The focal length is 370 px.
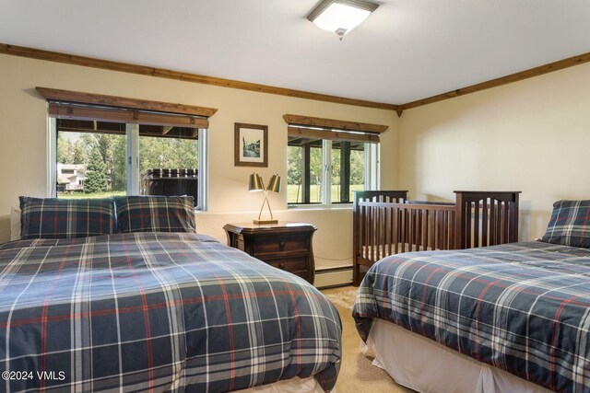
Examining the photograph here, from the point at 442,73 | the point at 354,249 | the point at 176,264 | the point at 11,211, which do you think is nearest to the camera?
the point at 176,264

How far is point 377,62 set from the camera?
9.84ft

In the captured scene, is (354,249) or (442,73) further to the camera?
(354,249)

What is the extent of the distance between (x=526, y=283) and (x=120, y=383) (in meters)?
1.52

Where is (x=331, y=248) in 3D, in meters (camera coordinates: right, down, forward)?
(0.40, 0.57, 4.07)

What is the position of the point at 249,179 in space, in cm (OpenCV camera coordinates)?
(-44, -17, 357)

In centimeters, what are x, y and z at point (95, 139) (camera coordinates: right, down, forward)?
(-169, -48, 311)

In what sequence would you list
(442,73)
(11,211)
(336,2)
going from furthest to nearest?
(442,73) > (11,211) > (336,2)

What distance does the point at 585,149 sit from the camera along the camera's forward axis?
2859mm

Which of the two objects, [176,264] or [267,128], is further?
[267,128]

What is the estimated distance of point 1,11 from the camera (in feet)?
7.09

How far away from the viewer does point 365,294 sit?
7.00ft

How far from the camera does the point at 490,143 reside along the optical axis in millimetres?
3547

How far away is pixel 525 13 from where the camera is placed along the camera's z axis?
2.17m

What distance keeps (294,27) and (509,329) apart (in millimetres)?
2038

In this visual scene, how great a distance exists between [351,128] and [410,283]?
104 inches

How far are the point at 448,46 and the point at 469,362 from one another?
6.98ft

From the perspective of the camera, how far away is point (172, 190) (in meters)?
3.38

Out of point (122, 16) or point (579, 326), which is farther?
point (122, 16)

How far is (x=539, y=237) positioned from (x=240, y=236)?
8.17 feet

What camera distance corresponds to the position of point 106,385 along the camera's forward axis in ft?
3.24

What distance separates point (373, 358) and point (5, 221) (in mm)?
2797

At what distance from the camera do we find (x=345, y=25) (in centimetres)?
219
